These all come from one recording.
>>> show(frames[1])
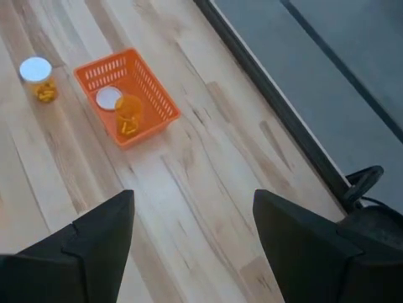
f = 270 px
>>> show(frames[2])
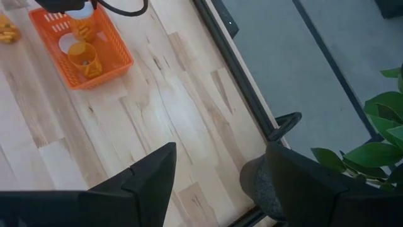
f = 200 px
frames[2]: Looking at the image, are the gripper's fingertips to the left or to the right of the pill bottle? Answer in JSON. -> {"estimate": "right"}
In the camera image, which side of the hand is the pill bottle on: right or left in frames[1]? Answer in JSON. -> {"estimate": "left"}
